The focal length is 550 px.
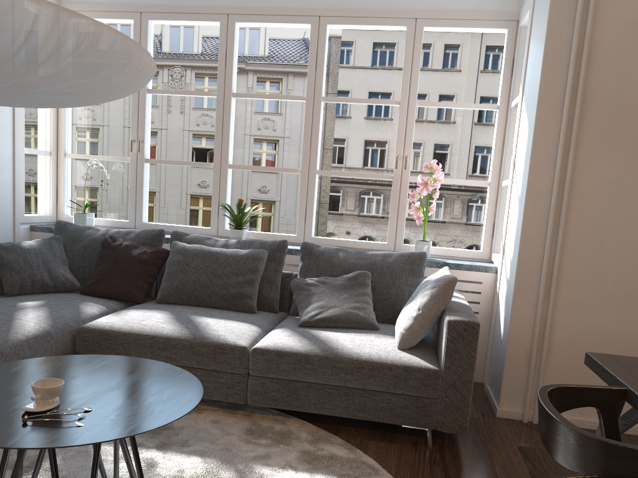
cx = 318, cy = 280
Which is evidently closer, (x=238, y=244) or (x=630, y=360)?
(x=630, y=360)

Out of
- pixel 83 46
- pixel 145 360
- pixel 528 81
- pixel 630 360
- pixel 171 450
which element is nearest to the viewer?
pixel 83 46

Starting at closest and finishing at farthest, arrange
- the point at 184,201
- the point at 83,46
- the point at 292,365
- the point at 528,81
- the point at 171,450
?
the point at 83,46 → the point at 171,450 → the point at 292,365 → the point at 528,81 → the point at 184,201

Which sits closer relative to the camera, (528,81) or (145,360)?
(145,360)

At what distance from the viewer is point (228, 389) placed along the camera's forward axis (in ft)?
9.21

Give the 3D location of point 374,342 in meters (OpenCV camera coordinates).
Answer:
(0.29, 0.33, 2.91)

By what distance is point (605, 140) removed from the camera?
2903mm

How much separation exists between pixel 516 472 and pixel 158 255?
2474 mm

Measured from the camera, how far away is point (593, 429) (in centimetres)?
309

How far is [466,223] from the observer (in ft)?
180

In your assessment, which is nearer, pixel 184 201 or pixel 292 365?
pixel 292 365

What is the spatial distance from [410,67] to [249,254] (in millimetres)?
1781

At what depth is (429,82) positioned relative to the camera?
55017 mm

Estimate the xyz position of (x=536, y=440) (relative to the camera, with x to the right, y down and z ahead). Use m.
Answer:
(1.14, 0.84, 2.89)

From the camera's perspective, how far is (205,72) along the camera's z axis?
5959 centimetres

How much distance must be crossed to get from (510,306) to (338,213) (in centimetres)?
5668

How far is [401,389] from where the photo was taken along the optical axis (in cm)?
266

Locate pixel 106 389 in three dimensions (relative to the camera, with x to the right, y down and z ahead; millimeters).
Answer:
(-715, 367, 1856)

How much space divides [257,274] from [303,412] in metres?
0.95

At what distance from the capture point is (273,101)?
2312 inches

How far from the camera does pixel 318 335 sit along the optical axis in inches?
117

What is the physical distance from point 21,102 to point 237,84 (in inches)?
2405

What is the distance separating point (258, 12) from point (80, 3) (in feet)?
4.67
